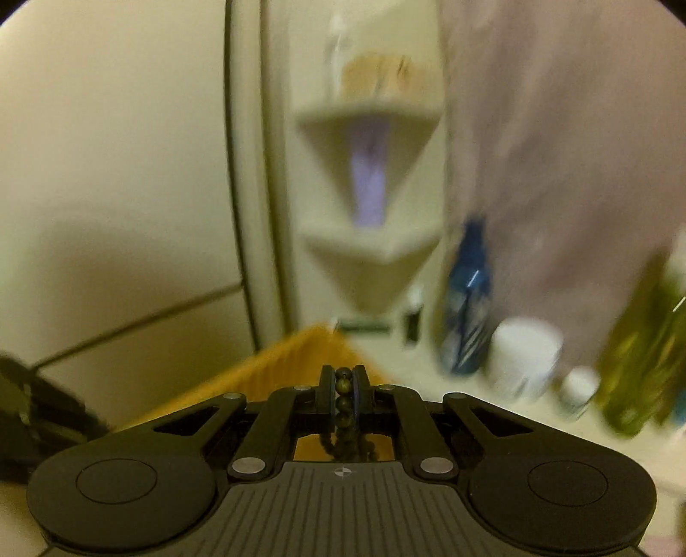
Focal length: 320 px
If you stretched a string from the surface at (532,88) straight to the surface at (309,31), how long would it be in m? 0.23
Next, the distance between the surface at (291,142) and the surface at (603,223). Give it in m. 0.31
what's the gap in depth from the surface at (591,237) to the surface at (309,31)
Give it in m. 0.05
Determine whether the surface at (403,66) is positioned farther from the camera than the surface at (267,122). Yes or no? No.
If I'm looking through this camera, how far away is the surface at (603,223) in m? 0.19
